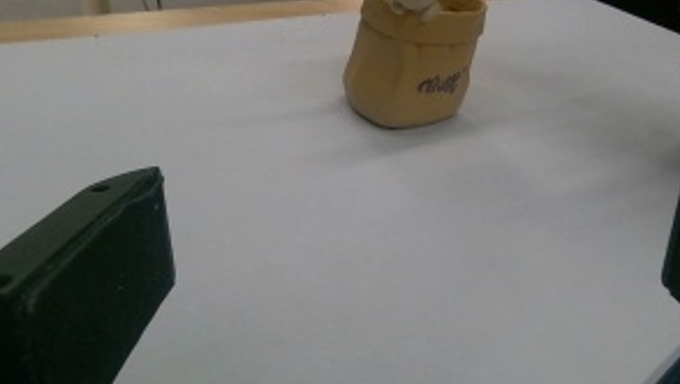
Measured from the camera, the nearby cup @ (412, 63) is 29.7 cm away.
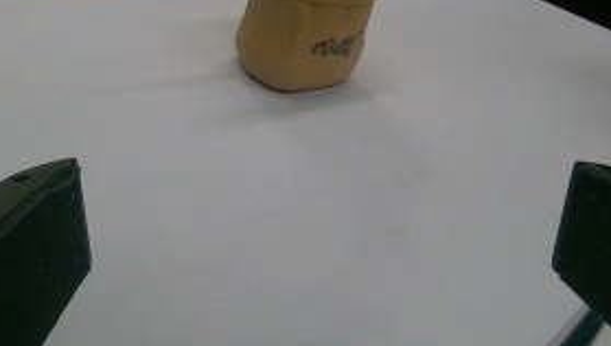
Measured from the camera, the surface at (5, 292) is 6.4 cm away.
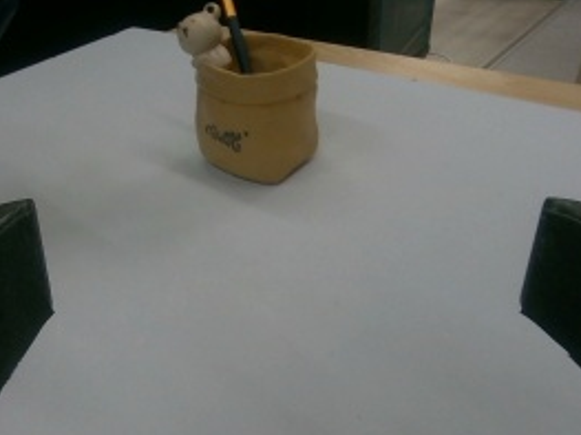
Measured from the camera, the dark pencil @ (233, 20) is 32.1 cm away.
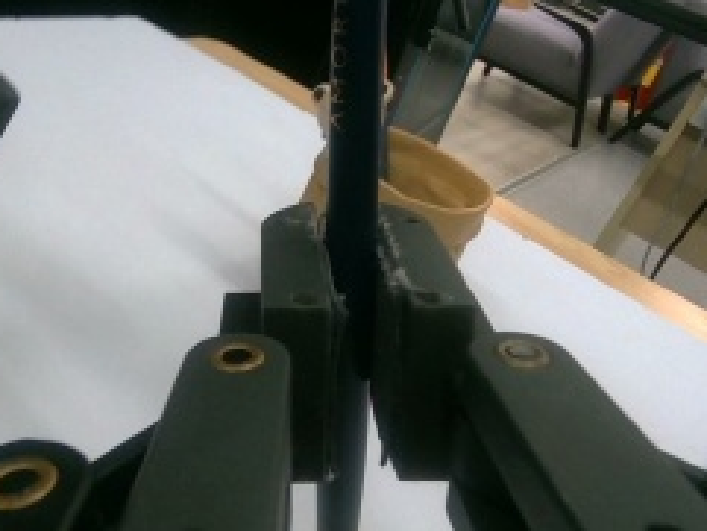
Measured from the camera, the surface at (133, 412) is 21.9 cm away.
